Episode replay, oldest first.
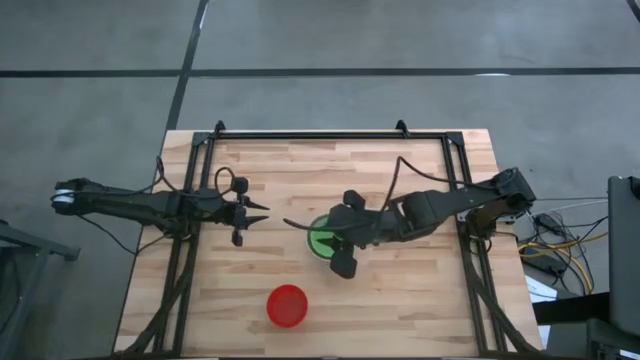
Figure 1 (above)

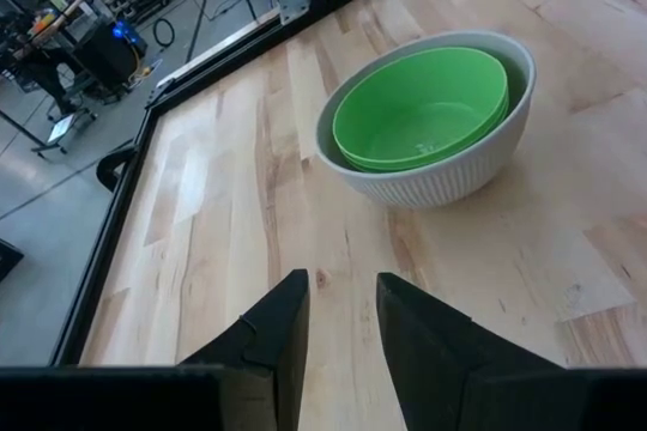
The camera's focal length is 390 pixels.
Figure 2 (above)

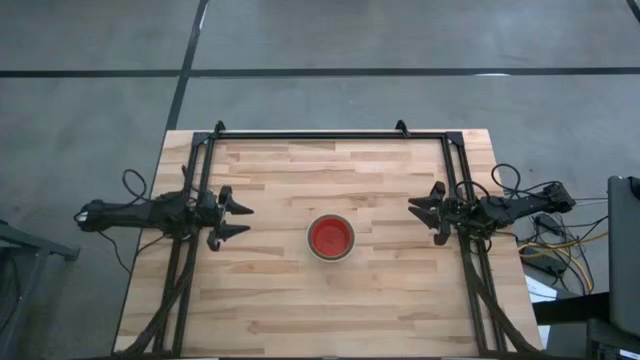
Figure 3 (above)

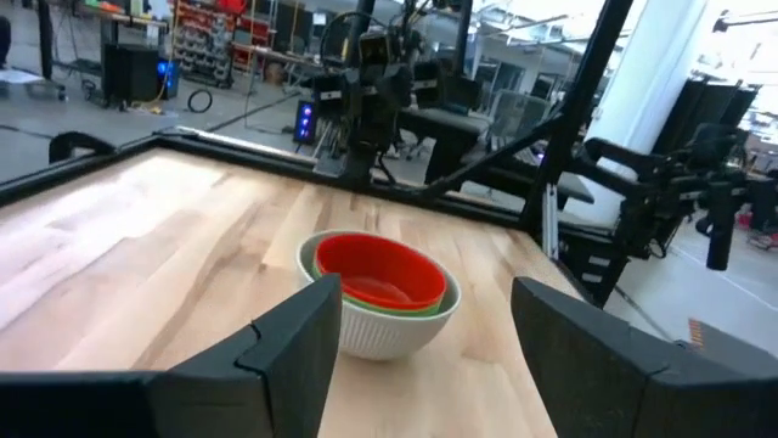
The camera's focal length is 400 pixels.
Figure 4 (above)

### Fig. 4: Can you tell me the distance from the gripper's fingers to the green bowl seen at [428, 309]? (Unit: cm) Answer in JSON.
{"result_cm": 21.1}

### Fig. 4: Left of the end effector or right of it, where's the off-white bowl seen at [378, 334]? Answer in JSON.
{"result": "left"}

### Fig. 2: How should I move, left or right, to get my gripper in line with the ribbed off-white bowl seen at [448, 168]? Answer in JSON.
{"result": "right"}

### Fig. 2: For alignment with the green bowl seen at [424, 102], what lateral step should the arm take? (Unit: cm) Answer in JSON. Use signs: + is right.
{"right_cm": 8.6}

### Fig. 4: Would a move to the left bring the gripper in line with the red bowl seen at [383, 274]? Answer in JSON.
{"result": true}

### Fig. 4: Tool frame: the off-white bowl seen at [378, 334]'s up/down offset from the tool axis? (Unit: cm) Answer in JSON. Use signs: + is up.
{"up_cm": -11.5}

